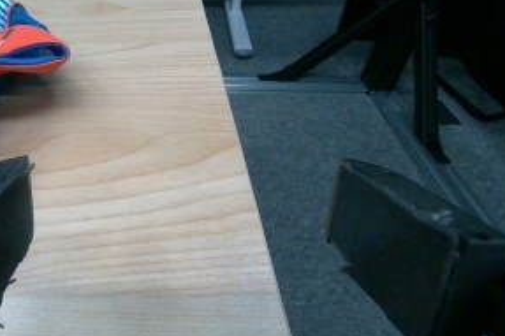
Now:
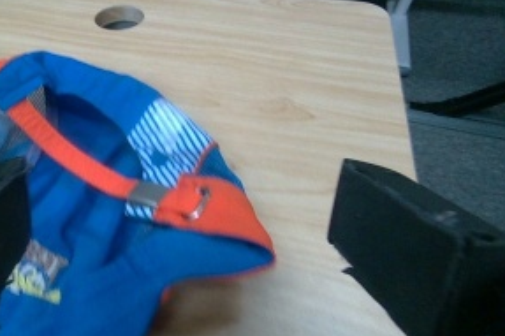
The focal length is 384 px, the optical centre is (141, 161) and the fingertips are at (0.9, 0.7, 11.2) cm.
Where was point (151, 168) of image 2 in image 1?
out of view
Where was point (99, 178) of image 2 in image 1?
out of view
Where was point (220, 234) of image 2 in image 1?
[19, 48]
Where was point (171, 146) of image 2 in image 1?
out of view
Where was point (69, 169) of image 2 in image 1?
out of view
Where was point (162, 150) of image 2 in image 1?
out of view
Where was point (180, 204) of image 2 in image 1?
out of view
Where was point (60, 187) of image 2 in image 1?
out of view
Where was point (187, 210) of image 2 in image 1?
out of view
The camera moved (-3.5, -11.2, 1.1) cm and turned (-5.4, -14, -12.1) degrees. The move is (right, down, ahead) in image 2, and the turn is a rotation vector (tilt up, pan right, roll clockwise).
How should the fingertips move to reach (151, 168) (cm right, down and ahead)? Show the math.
Match in image 1: out of view, so can't triangulate
Estimated depth ≈ 22.0 cm
Right of the camera = (x − centre x) × depth / focal length = (151 − 141) × 22.0 / 384 = 0.6 cm
Down from the camera = (y − centre y) × depth / focal length = (168 − 161) × 22.0 / 384 = 0.4 cm
Offset = (right, down, depth) − fingertips = (0.6, 0.4, 22.0) − (0.9, 0.7, 11.2) = (-0.3, -0.3, 10.8) cm
Between the fingers? no
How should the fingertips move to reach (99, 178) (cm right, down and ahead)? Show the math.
Match in image 1: out of view, so can't triangulate
Estimated depth ≈ 21.7 cm
Right of the camera = (x − centre x) × depth / focal length = (99 − 141) × 21.7 / 384 = -2.4 cm
Down from the camera = (y − centre y) × depth / focal length = (178 − 161) × 21.7 / 384 = 1.0 cm
Offset = (right, down, depth) − fingertips = (-2.4, 1.0, 21.7) − (0.9, 0.7, 11.2) = (-3.3, 0.3, 10.5) cm
Between the fingers? no
